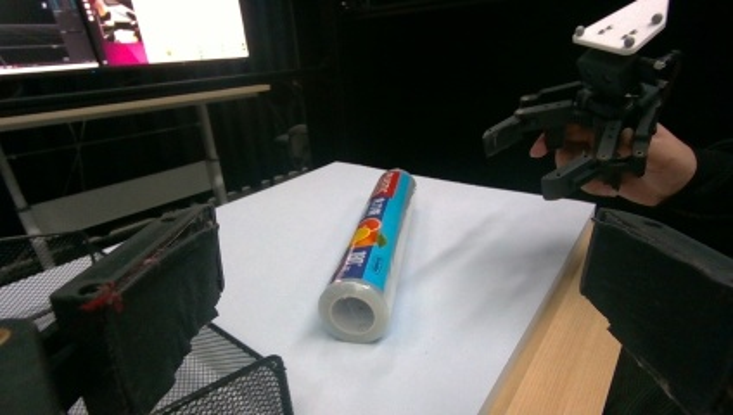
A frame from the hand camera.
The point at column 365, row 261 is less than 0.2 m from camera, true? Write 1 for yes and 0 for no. 0
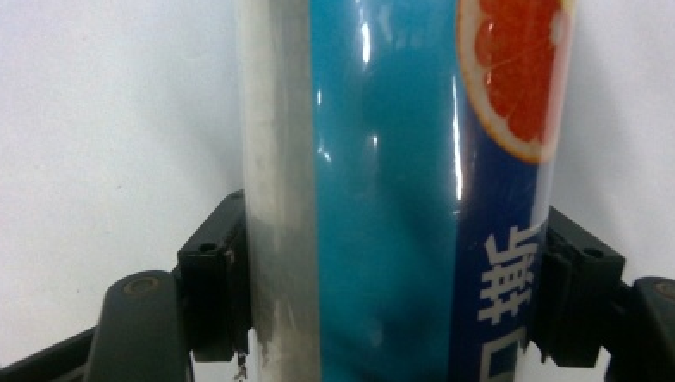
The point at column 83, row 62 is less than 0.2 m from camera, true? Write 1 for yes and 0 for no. 1
